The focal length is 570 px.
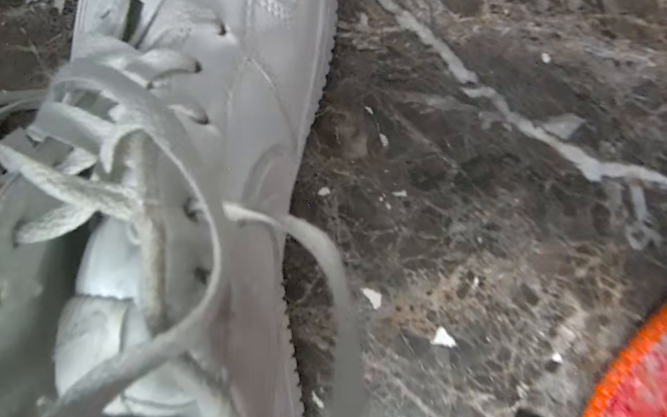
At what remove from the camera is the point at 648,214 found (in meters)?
0.200

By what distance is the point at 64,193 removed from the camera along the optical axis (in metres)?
0.146

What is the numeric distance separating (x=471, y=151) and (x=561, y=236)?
1.64 inches

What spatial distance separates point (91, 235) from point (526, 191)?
0.475 ft

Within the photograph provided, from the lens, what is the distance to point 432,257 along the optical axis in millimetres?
214

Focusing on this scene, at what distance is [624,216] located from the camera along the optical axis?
20.2 centimetres

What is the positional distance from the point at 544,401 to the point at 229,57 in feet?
0.497

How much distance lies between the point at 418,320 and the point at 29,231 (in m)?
0.131

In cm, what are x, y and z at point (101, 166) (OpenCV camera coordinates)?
(-6.0, -1.1, 14.9)

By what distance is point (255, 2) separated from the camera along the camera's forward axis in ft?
0.594

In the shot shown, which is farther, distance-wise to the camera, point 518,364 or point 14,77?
point 14,77

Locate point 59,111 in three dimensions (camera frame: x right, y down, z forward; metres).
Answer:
(-0.074, -0.025, 0.154)

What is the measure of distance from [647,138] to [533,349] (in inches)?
3.15

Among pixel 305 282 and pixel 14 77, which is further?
pixel 14 77

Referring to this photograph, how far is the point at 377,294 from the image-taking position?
218mm

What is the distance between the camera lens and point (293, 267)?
224 millimetres

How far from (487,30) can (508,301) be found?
9.3 cm

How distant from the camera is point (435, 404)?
8.42 inches

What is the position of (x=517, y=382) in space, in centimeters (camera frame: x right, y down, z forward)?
(6.4, 5.5, 20.9)

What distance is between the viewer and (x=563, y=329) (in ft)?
0.675

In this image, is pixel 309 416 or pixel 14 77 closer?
pixel 309 416
